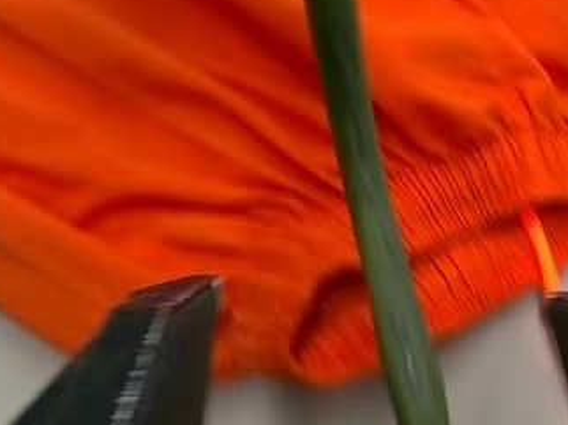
**Question:** Less than 4 in between the lens and the spot at (x=87, y=187)? (yes/no)
**Answer:** No

**Question:** Less than 6 in between the lens and the spot at (x=152, y=313)? (yes/no)
**Answer:** Yes

**Question:** Less than 10 in between the lens and the spot at (x=184, y=201)? (yes/no)
**Answer:** Yes

**Question:** Less than 3 in between the lens and the spot at (x=97, y=242)? (yes/no)
**Answer:** No

**Question:** Less than 6 in between the lens and the spot at (x=50, y=402)? (yes/no)
**Answer:** Yes

**Question:** Less than 1.8 in between the lens and the spot at (x=173, y=342)? (yes/no)
**Answer:** No

**Question:** the spot at (x=129, y=268) further than 20 in from cam
(yes/no)
**Answer:** No

**Question:** Distance, the spot at (x=173, y=342) to the spot at (x=50, y=402)? I need it in inches.
**Answer:** 0.6 in

